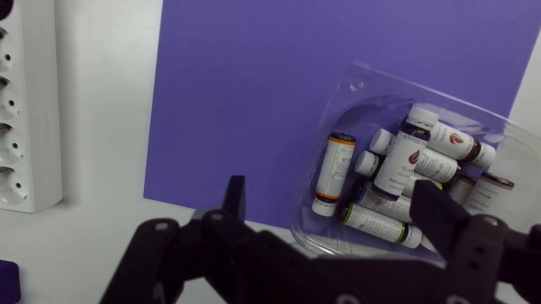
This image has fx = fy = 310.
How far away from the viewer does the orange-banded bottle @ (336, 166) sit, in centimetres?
I'd estimate 27.8 centimetres.

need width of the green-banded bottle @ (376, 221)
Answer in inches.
Something like 0.8 inches.

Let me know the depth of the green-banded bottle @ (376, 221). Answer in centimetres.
It's about 28.8 centimetres away.

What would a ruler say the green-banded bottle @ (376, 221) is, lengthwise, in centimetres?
Probably 7.8 centimetres.

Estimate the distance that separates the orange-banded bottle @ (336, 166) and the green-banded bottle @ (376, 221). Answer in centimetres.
That's roughly 6.6 centimetres.

